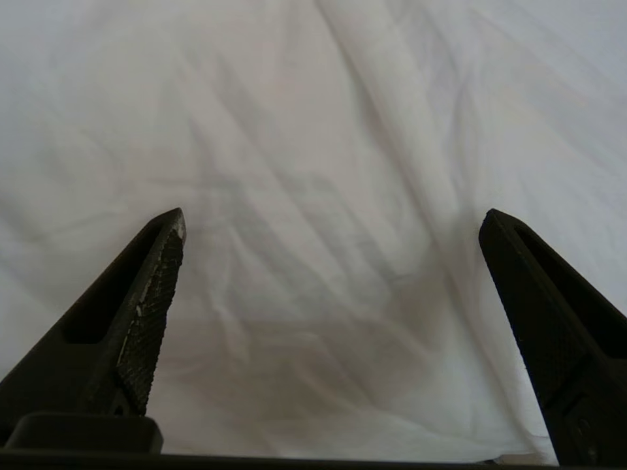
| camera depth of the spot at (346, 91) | 15 cm |
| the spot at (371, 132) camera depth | 15 cm |
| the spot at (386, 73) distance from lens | 14 cm |
